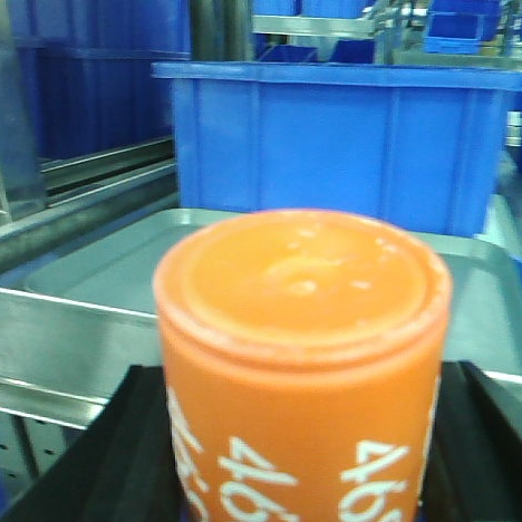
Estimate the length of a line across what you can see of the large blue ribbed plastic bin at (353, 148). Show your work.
True size ~ 32.5 cm
Opposite edges: (176, 142), (499, 153)
Size in pixels = sqrt((499 - 176)**2 + (153 - 142)**2) = 323 px
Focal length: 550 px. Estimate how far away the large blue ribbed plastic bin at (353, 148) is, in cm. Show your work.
Distance from the camera = focal length * true size / size in pixels = 550 * 32.5 / 323 = 55.3 cm
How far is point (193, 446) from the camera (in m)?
0.083
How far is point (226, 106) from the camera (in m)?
0.557
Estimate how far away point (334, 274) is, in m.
0.086
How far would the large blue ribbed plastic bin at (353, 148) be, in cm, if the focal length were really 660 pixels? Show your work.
Distance from the camera = focal length * true size / size in pixels = 660 * 32.5 / 323 = 66.4 cm
